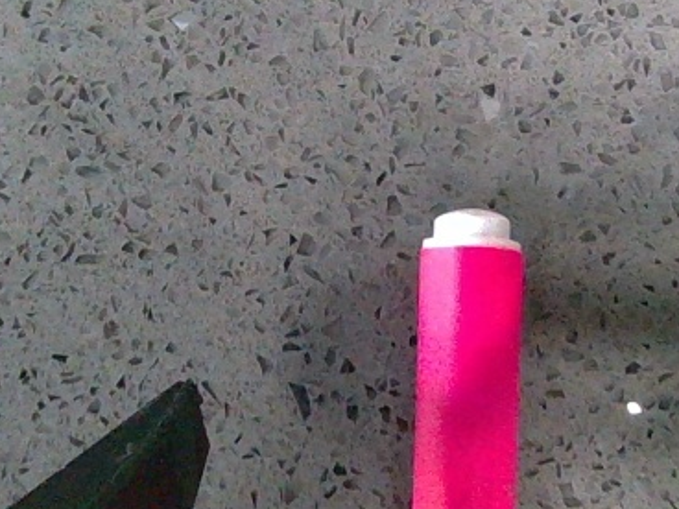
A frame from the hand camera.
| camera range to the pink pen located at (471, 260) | 4.1 inches |
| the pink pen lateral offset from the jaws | 0.1 inches left |
